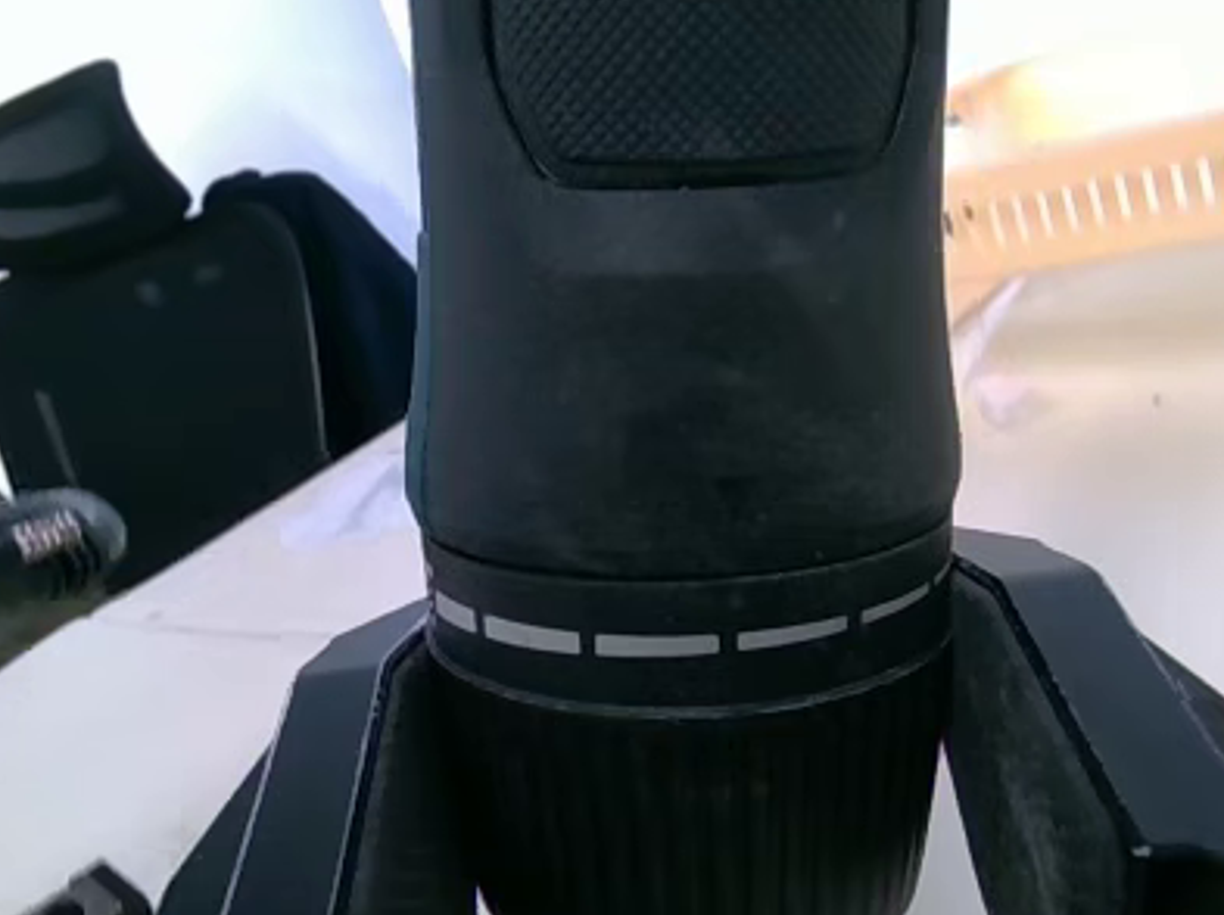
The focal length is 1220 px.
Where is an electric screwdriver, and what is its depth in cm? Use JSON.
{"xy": [686, 440], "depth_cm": 7.0}
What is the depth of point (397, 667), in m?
0.083
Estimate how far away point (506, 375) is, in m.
0.072
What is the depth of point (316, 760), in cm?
7.3
